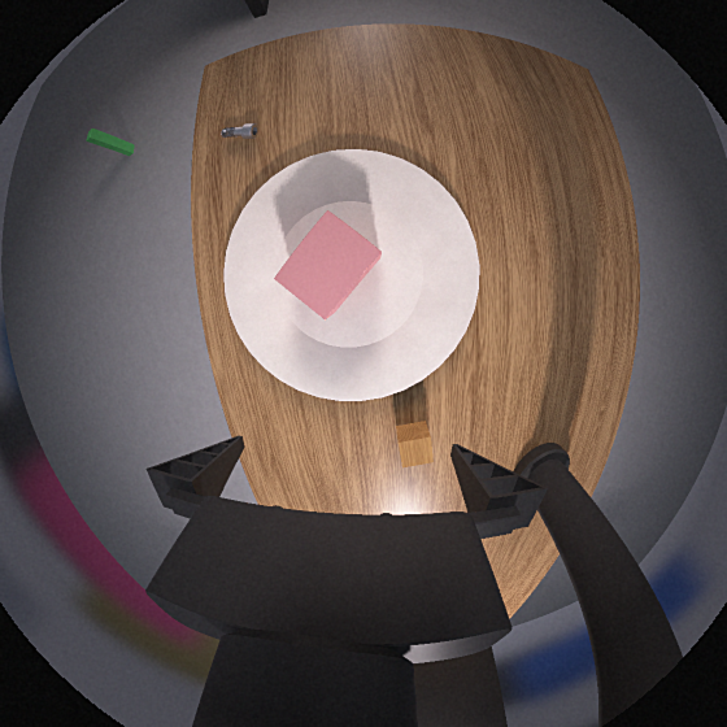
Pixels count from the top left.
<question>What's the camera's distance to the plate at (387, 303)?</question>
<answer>24.8 cm.</answer>
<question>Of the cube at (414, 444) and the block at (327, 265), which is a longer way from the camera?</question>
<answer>The cube.</answer>
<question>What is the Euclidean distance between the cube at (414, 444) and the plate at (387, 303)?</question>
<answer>14.0 cm.</answer>
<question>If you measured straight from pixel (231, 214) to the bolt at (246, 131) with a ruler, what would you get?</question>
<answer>9.4 cm.</answer>
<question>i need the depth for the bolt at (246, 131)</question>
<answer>18.5 cm.</answer>
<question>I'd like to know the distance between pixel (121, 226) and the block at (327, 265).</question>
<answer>160.3 cm.</answer>
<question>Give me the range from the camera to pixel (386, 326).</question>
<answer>25.4 cm.</answer>
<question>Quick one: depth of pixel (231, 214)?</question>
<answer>22.9 cm.</answer>
